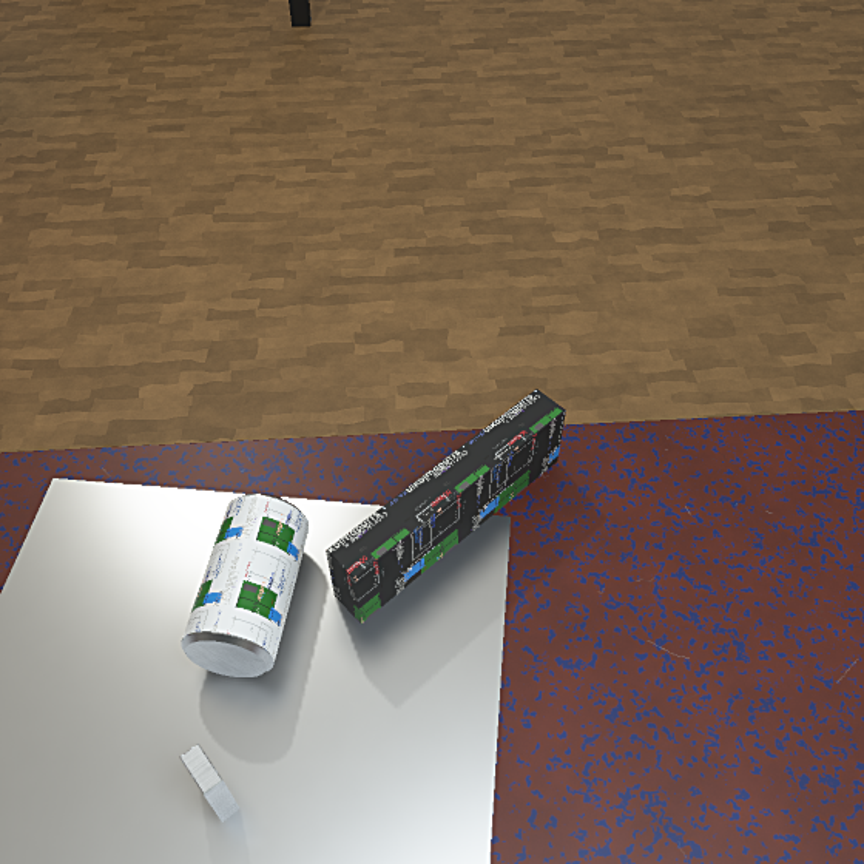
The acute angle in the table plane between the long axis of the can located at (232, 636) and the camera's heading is 8 degrees.
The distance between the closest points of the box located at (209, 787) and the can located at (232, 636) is 7cm.
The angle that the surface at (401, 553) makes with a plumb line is 0 degrees.
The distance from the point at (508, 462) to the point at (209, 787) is 31cm.
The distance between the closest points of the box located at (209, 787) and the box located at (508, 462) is 14cm.
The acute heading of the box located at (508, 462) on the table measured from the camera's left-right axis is 43 degrees.
